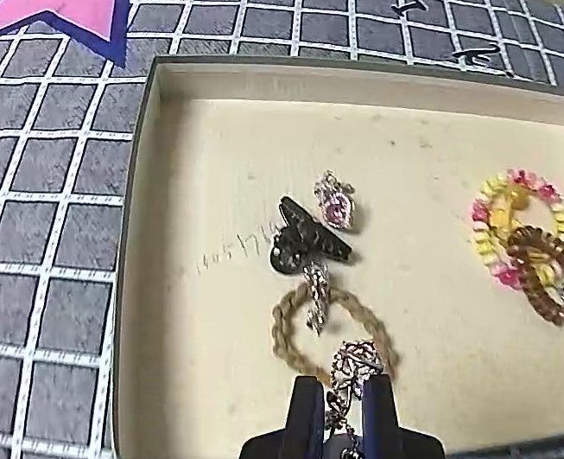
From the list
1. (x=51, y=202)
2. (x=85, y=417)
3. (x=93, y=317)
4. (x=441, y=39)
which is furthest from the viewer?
(x=441, y=39)

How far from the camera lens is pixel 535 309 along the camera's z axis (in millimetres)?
255

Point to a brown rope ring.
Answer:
(296, 347)

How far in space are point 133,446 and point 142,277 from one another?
7.9 centimetres

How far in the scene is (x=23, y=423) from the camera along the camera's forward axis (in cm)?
21.3

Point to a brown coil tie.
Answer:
(555, 277)

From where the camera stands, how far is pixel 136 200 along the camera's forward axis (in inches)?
9.69

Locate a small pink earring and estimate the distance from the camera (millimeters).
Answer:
(337,204), 269 millimeters

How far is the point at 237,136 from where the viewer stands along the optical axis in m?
0.295

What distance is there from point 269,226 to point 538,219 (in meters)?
0.157

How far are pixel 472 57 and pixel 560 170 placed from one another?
0.349 ft

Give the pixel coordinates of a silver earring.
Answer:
[352,368]

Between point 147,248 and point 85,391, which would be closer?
point 85,391

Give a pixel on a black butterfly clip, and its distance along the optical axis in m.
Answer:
(307, 240), 0.251 m

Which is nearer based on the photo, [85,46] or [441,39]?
[85,46]

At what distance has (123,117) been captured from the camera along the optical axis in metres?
0.300

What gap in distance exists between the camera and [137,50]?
0.327 m

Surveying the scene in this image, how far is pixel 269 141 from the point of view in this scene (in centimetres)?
29.6

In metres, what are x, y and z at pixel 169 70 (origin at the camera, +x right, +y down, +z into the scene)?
(-0.064, -0.089, 0.286)

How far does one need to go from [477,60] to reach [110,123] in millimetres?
252

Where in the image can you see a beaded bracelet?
(516, 204)

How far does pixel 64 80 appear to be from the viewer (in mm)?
310

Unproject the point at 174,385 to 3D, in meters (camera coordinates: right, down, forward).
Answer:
(-0.049, 0.068, 0.226)
